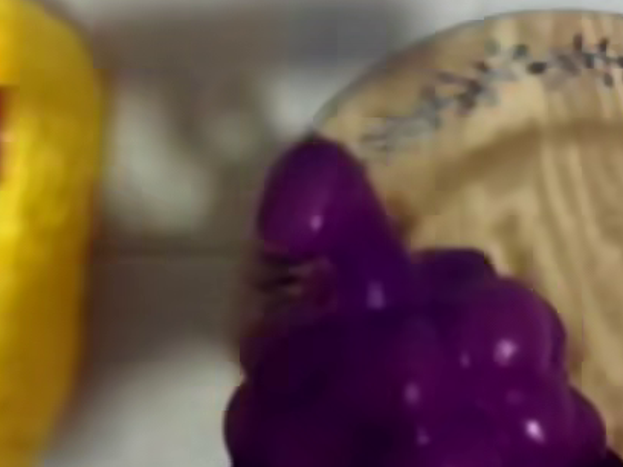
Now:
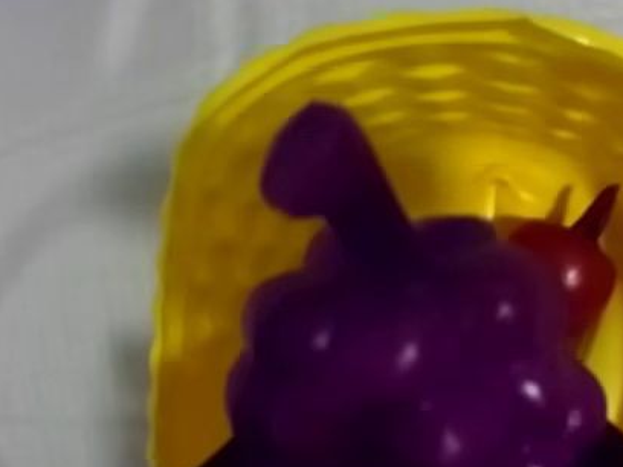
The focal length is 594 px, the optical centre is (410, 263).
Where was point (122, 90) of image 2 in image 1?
out of view
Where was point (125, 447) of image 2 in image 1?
out of view
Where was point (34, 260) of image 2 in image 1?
out of view
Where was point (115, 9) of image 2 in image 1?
out of view
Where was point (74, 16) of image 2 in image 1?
out of view
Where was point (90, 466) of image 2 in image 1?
out of view
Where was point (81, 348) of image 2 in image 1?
out of view
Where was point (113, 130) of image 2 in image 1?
out of view
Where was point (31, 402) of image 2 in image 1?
out of view
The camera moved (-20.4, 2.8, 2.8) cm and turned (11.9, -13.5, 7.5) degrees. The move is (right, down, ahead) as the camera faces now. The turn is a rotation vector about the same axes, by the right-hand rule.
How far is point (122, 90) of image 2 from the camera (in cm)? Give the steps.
Same point in image 1: out of view, so can't triangulate
Depth by eye ≈ 29.3 cm
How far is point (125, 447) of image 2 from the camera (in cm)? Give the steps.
Same point in image 1: out of view, so can't triangulate
Depth by eye ≈ 30.3 cm
